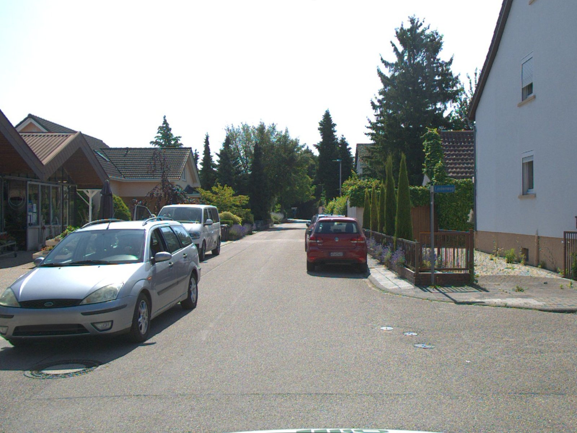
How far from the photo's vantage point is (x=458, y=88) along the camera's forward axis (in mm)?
52227

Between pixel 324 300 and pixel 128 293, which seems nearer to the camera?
pixel 128 293

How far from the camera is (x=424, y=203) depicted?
27363mm

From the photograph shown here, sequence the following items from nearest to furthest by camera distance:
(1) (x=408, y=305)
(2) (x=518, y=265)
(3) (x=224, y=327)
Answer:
(3) (x=224, y=327) → (1) (x=408, y=305) → (2) (x=518, y=265)

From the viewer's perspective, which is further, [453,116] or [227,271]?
[453,116]

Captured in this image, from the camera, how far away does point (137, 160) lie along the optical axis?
4546 cm

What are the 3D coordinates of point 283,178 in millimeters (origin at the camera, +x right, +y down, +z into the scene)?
(-584, -4141, 67368)

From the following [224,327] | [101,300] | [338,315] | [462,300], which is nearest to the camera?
[101,300]

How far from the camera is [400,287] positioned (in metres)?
12.8

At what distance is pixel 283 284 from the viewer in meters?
13.2

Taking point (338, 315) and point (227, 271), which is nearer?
point (338, 315)

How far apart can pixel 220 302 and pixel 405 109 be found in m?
45.9

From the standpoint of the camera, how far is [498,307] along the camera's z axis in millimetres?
10088

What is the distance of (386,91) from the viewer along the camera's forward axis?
52.8 metres

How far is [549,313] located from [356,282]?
5282 mm

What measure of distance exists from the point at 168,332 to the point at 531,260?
1256cm

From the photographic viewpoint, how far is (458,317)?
9.01 m

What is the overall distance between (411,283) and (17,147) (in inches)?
526

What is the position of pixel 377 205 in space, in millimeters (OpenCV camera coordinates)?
(3409, -390, 22220)

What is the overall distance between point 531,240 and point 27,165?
1658 centimetres

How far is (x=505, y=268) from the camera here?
15804 millimetres

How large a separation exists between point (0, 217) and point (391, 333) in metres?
17.5

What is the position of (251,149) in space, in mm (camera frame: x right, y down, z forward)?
(-4239, -7215, 66190)
